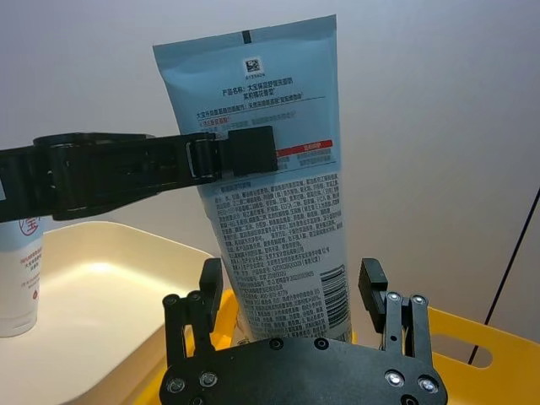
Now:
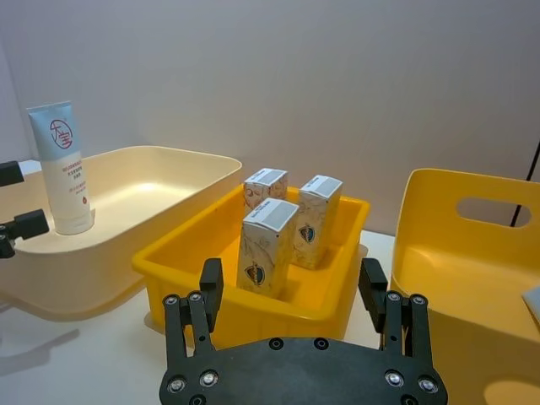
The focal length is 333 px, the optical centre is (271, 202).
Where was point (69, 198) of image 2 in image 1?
[19, 294]
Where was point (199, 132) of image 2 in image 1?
[175, 219]
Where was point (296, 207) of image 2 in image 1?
hidden
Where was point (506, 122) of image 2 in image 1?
[473, 270]
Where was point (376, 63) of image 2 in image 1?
[369, 197]
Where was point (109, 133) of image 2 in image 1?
hidden
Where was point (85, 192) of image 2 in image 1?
[38, 285]
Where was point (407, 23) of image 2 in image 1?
[401, 170]
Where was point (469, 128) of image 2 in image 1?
[442, 269]
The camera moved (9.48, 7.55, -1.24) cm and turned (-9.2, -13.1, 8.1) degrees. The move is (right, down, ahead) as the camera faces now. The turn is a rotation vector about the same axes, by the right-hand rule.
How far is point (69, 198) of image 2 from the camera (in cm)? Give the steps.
Match in image 1: (19, 294)
Lens distortion: small
With the camera's turn undone = (19, 294) rotated by (9.2, 13.1, -8.1) degrees = (138, 255)
Disparity in x = 138 - 69 = 69 px
Pixels from centre = 138 - 271 = -133 px
Depth = (focal length · move right - pixels from centre · move ahead) / disparity = (333 · 9.48 - (-133) · (-1.24)) / 69 = (3156.84 - 164.92) / 69 = 2991.92 / 69 = 43.4 cm
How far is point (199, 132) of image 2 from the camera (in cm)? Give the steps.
Match in image 1: (175, 219)
Lens distortion: small
With the camera's turn undone = (175, 219) rotated by (9.2, 13.1, -8.1) degrees = (253, 173)
Disparity in x = 253 - 199 = 54 px
Pixels from centre = 253 - 271 = -18 px
Depth = (focal length · move right - pixels from centre · move ahead) / disparity = (333 · 9.48 - (-18) · (-1.24)) / 54 = (3156.84 - 22.32) / 54 = 3134.52 / 54 = 58.0 cm
